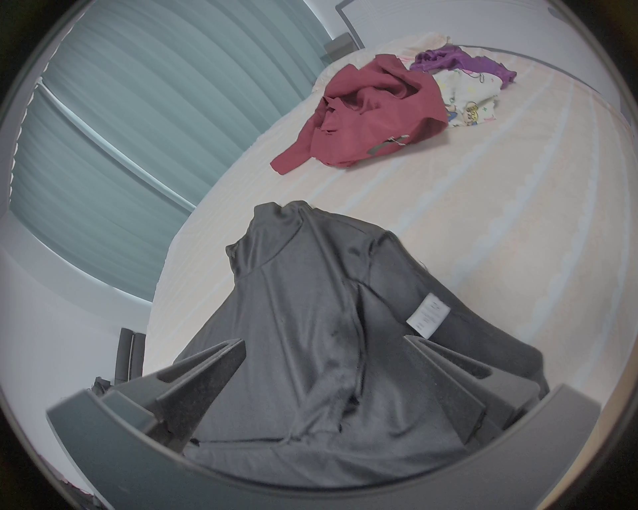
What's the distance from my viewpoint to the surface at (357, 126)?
About 192mm.
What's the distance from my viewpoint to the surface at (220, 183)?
About 874mm.
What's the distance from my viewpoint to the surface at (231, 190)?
About 624mm.
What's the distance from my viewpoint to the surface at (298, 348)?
About 167mm.
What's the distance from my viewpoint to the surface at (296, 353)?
About 166mm.
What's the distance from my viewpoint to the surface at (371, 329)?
About 141mm.
